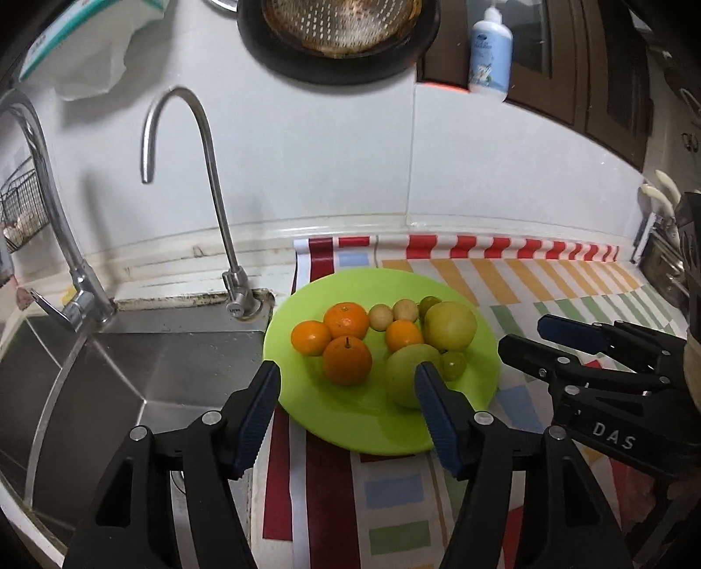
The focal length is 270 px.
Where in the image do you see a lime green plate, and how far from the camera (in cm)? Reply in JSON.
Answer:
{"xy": [350, 420], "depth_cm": 18.2}

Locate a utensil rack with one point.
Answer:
(675, 244)

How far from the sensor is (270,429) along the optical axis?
0.192 m

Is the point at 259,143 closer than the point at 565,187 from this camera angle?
Yes

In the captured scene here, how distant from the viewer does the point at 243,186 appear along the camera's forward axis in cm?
31.1

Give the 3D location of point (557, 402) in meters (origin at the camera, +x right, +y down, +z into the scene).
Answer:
(0.084, 0.041, 0.077)

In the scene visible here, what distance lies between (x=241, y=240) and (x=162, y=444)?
12.88 inches

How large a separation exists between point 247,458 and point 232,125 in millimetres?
337

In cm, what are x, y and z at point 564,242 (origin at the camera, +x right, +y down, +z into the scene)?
(40.3, -10.3, 37.2)

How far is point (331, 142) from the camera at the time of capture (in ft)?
0.942

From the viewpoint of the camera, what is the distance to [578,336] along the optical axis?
12.8 cm

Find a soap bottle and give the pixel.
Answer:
(490,54)

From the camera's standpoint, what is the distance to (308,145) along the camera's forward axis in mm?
287

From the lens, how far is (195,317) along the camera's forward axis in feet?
1.020

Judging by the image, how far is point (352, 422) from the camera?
180mm

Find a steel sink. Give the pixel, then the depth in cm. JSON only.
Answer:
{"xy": [131, 372], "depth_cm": 24.4}

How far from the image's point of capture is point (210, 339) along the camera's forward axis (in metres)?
0.288

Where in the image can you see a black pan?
(337, 31)

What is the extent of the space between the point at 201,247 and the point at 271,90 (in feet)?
0.777

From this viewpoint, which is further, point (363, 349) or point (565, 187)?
point (565, 187)

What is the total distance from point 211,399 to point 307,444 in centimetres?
11.6

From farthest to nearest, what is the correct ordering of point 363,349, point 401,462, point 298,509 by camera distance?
1. point 363,349
2. point 401,462
3. point 298,509
